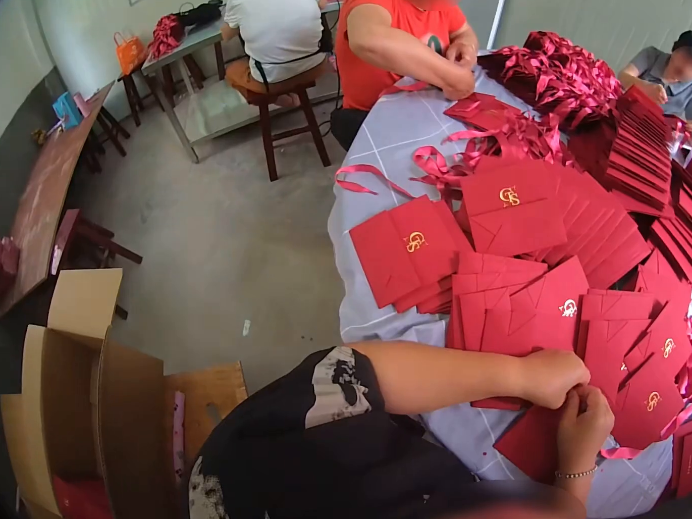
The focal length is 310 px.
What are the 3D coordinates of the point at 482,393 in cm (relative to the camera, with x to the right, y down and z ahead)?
(15.4, 16.1, 31.7)

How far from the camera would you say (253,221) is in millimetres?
1543

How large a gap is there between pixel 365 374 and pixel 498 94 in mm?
770

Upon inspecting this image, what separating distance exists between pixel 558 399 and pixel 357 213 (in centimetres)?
42.1

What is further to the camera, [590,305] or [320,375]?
[590,305]

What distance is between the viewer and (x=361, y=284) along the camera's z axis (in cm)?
46.2

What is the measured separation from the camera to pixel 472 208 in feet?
1.448

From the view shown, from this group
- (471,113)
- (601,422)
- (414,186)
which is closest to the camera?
(601,422)

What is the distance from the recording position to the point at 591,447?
23.9 cm

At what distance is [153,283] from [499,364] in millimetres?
1826

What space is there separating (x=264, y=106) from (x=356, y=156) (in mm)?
1047

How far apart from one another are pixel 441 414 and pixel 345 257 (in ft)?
0.917

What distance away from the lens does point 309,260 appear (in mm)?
1441

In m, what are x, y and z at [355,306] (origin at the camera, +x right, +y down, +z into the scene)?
(0.013, 0.070, 0.459)

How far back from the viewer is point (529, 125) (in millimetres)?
543

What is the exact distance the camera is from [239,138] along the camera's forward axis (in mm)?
2265

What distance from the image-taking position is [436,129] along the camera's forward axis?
61.0cm

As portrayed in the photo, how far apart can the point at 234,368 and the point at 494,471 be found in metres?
0.641

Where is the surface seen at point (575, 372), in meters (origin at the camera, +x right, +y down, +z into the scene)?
(0.268, 0.144, 0.283)

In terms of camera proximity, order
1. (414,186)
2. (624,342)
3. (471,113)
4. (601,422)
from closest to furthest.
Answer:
(601,422) < (624,342) < (414,186) < (471,113)

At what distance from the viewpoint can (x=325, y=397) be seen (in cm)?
22.9

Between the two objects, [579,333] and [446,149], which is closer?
[579,333]

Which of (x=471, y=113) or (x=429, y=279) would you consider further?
(x=471, y=113)
